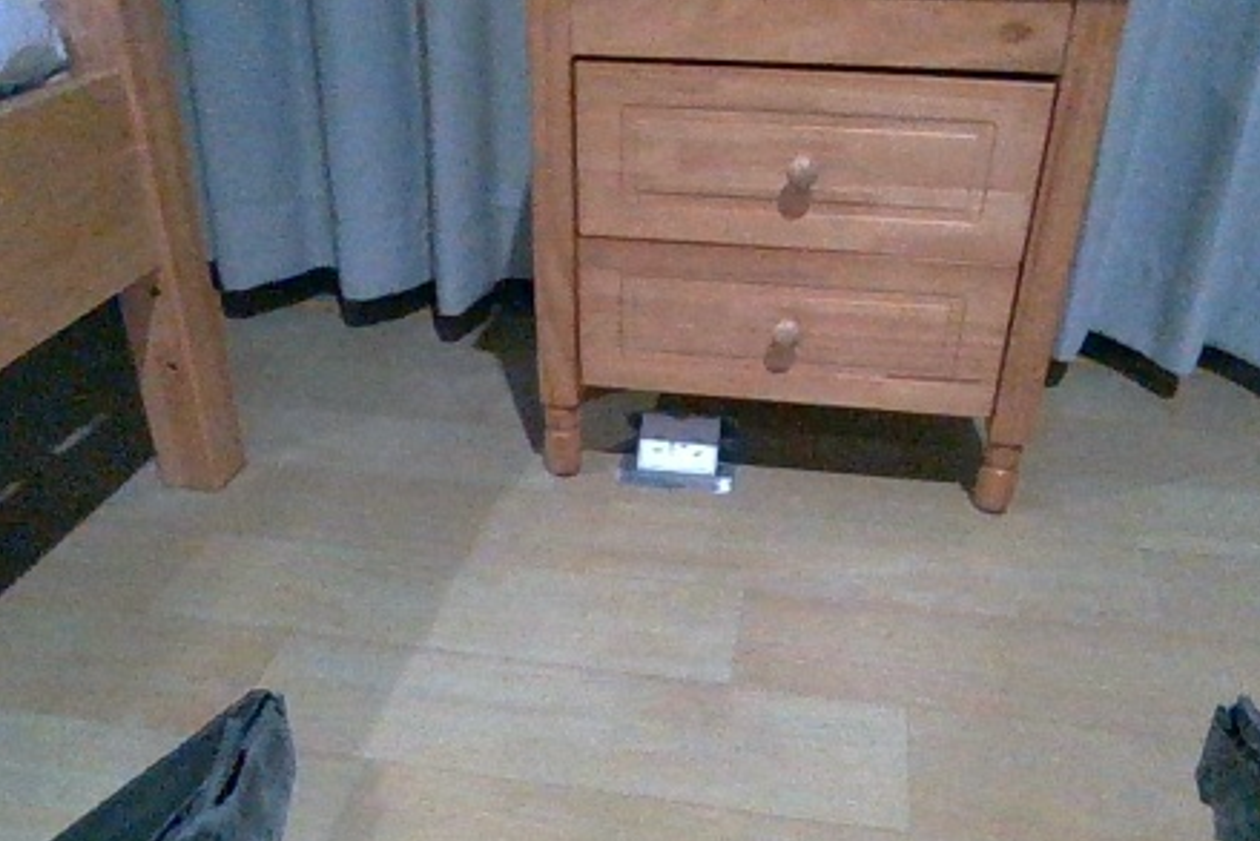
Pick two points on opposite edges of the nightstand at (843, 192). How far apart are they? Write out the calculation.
Actual size ~ 44.3 cm
Edges: (534, 164), (1080, 214)
Apparent size = sqrt((1080 - 534)**2 + (214 - 164)**2) = 548 px
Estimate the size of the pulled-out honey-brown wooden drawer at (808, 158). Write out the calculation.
Actual size ~ 36.9 cm
Edges: (578, 142), (1036, 175)
Apparent size = sqrt((1036 - 578)**2 + (175 - 142)**2) = 459 px
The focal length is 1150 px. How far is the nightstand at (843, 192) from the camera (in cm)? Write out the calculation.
Depth = focal length * actual size / apparent size = 1150 * 44.3 / 548 = 93.0 cm
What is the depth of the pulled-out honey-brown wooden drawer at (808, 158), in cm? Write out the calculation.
Depth = focal length * actual size / apparent size = 1150 * 36.9 / 459 = 92.5 cm
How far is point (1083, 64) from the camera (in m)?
0.85
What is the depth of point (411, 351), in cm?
140.2
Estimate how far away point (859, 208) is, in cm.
93.9
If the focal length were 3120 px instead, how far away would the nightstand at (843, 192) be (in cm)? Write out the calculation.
Depth = focal length * actual size / apparent size = 3120 * 44.3 / 548 = 252.2 cm
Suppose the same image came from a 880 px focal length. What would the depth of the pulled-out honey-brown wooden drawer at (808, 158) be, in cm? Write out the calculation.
Depth = focal length * actual size / apparent size = 880 * 36.9 / 459 = 70.7 cm
